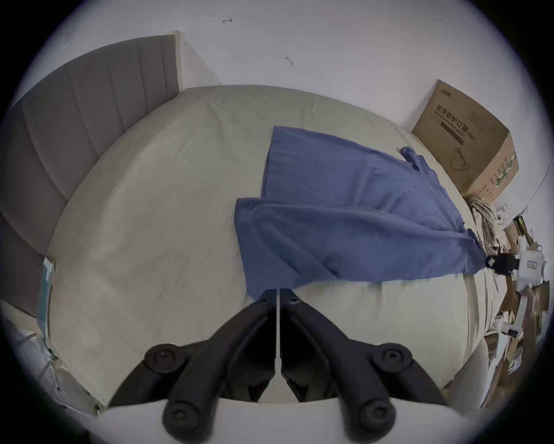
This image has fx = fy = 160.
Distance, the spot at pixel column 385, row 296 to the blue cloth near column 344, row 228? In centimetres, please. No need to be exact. It's about 11 cm.
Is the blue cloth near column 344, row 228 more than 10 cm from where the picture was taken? yes
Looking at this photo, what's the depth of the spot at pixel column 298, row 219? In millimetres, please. Its depth is about 219 mm.
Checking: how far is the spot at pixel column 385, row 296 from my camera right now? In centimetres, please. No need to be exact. About 18 cm from the camera.
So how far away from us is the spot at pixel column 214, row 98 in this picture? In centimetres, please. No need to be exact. Maybe 49 cm.
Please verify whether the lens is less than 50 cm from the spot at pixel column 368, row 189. yes
